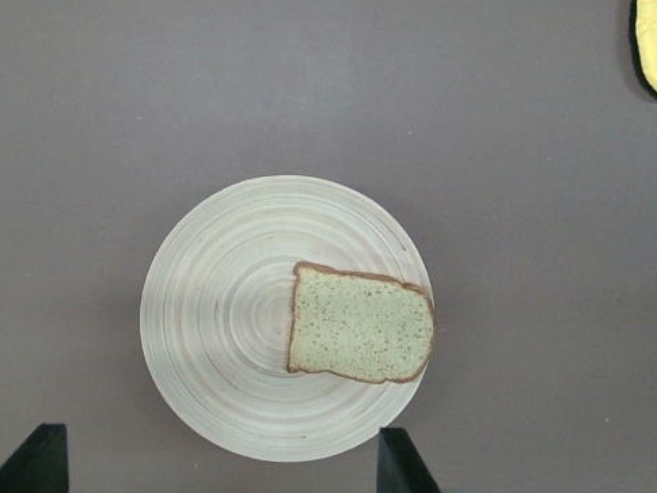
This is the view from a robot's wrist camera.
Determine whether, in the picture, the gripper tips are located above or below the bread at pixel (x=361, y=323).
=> below
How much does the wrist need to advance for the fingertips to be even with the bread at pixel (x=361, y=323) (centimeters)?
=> 35.3 centimeters
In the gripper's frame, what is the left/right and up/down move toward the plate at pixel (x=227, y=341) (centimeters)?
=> 2.3 centimeters to the left, 8.2 centimeters down
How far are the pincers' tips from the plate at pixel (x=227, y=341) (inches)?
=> 15.7 inches
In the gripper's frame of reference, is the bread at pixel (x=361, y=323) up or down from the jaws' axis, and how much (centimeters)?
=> 5.4 centimeters down
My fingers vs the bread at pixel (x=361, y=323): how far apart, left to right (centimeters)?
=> 11.2 centimeters to the right
